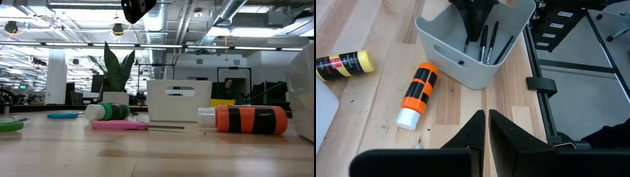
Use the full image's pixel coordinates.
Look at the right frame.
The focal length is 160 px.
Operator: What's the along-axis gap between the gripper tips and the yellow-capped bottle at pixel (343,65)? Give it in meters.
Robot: Around 0.126 meters forward.
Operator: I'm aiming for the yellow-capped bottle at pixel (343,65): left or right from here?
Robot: Left, as far as I can tell.
